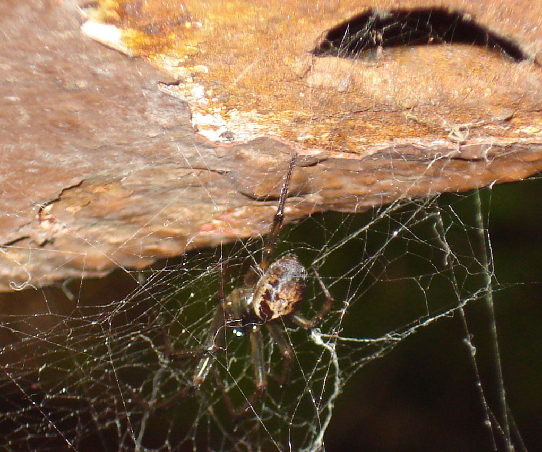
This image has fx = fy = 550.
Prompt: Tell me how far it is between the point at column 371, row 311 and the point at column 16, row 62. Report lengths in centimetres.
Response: 3 cm

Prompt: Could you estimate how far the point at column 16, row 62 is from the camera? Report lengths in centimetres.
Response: 2 cm

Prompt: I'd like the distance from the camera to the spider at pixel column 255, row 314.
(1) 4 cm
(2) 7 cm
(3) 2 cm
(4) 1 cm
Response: 1

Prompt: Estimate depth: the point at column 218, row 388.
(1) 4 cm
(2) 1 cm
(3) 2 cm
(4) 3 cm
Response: 1

